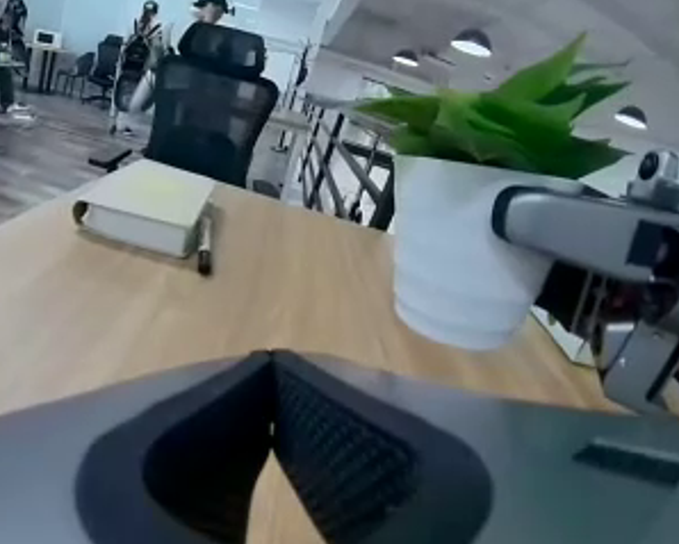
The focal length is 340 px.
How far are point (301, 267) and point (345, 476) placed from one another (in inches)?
17.39

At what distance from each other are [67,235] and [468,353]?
1.772 ft

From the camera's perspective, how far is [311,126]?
89.40 inches

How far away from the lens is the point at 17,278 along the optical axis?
0.833 feet

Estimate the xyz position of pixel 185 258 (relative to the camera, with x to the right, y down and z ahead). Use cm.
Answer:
(-19.4, -1.2, 41.3)

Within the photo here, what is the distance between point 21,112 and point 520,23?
24.244ft

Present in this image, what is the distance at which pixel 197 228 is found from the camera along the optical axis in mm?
464

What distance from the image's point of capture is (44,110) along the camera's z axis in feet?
9.540

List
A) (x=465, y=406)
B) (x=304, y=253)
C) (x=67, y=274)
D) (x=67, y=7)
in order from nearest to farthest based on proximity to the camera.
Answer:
(x=465, y=406), (x=67, y=274), (x=304, y=253), (x=67, y=7)

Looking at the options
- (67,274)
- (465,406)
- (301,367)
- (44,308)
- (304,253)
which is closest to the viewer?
(465,406)

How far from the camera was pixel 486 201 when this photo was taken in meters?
0.158

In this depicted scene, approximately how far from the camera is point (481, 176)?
156mm

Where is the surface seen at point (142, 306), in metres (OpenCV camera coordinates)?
(-0.195, 0.042, 0.315)

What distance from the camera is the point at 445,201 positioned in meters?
0.170

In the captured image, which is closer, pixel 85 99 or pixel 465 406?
pixel 465 406

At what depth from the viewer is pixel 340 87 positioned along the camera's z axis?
6.653 meters

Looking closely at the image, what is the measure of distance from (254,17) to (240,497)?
562.1cm

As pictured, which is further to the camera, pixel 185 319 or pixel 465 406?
pixel 185 319

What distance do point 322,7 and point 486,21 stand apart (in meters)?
2.949

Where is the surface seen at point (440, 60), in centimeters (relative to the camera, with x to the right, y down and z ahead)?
(224.9, -413.9, 614.6)

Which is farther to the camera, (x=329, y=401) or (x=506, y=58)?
(x=506, y=58)

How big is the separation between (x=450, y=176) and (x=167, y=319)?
28.7cm

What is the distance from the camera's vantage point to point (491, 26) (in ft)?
16.437
